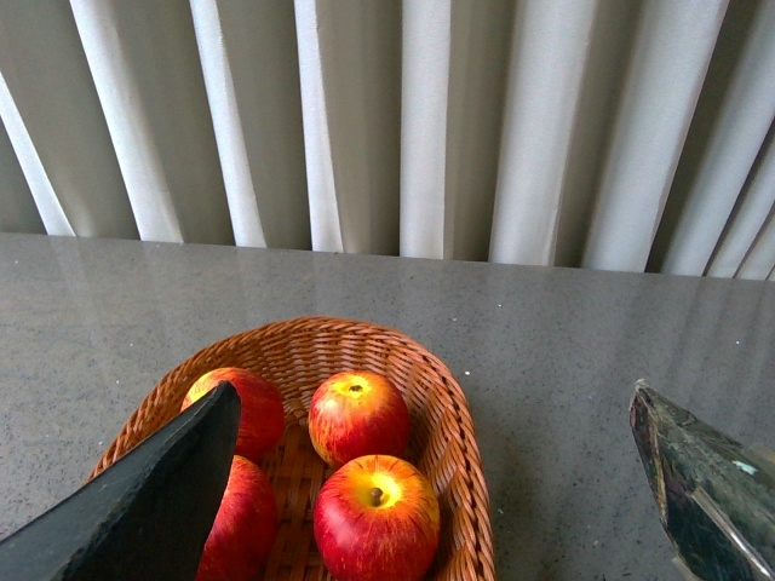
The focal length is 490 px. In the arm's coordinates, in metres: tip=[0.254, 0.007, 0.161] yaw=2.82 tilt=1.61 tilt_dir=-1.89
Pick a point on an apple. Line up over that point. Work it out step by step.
Apple: at (375, 515)
Going straight down, the gripper lands: below the image
Offset right in the image ≈ -0.011 m
Offset up in the image ≈ 0.089 m
Image right, in the arm's axes = (cos(yaw), sin(yaw)) = (cos(2.82), sin(2.82)) = (-0.949, 0.316)
Image up, in the arm's axes = (-sin(yaw), cos(yaw)) = (-0.316, -0.949)
Move = offset right × image right + offset up × image up = -0.011 × (-0.949, 0.316) + 0.089 × (-0.316, -0.949) = (-0.018, -0.088) m
Target = tip + move = (0.254, 0.007) + (-0.018, -0.088) = (0.236, -0.081) m
Length of the move = √((-0.018)² + (-0.088)²) = 0.090 m
Lined up already (within 0.02 m)? 0.090 ≥ 0.02, so no
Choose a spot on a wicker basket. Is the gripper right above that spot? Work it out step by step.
Wicker basket: at (297, 351)
Going straight down, the gripper lands: below the image
Offset right in the image ≈ -0.083 m
Offset up in the image ≈ 0.275 m
Image right, in the arm's axes = (cos(yaw), sin(yaw)) = (cos(2.82), sin(2.82)) = (-0.949, 0.316)
Image up, in the arm's axes = (-sin(yaw), cos(yaw)) = (-0.316, -0.949)
Move = offset right × image right + offset up × image up = -0.083 × (-0.949, 0.316) + 0.275 × (-0.316, -0.949) = (-0.008, -0.287) m
Target = tip + move = (0.254, 0.007) + (-0.008, -0.287) = (0.246, -0.280) m
Length of the move = √((-0.008)² + (-0.287)²) = 0.287 m
Lined up (within 0.02 m)? 0.287 ≥ 0.02, so no
